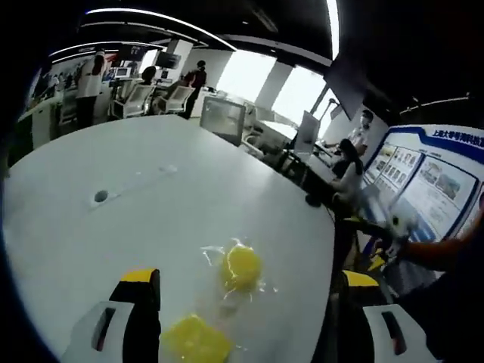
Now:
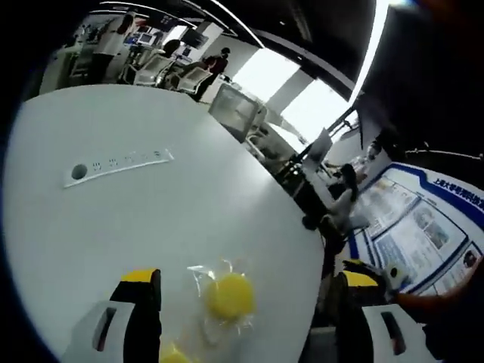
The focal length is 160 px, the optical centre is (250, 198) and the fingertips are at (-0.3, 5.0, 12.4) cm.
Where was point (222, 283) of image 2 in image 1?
[231, 256]
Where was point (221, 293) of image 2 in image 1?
[231, 264]
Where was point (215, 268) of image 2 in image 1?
[224, 246]
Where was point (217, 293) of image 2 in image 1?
[227, 264]
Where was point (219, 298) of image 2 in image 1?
[229, 269]
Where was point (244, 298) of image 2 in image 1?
[251, 264]
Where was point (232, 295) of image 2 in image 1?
[240, 265]
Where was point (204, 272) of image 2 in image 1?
[215, 250]
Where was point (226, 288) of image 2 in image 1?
[234, 260]
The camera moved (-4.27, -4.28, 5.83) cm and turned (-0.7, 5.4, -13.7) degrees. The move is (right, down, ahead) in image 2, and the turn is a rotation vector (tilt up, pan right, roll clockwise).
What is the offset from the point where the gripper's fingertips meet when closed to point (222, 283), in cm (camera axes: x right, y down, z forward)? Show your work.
Same point in image 1: (231, 256)
Lens distortion: too large to triangulate
Depth by eye ≈ 21.9 cm
Right of the camera ≈ -4.2 cm
Down from the camera ≈ 13.0 cm
Offset = (right, down, depth) − fingertips = (-4.2, 13.0, 21.9) − (-0.3, 5.0, 12.4) = (-3.9, 8.0, 9.5) cm
If I closed now, would that point be between the fingertips? no
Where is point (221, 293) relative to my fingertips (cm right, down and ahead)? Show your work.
Same point in image 1: (231, 264)
Lens distortion: too large to triangulate
Depth by eye ≈ 20.7 cm
Right of the camera ≈ -4.2 cm
Down from the camera ≈ 14.1 cm
Offset = (right, down, depth) − fingertips = (-4.2, 14.1, 20.7) − (-0.3, 5.0, 12.4) = (-3.9, 9.1, 8.3) cm
If I closed now, would that point be between the fingertips? no
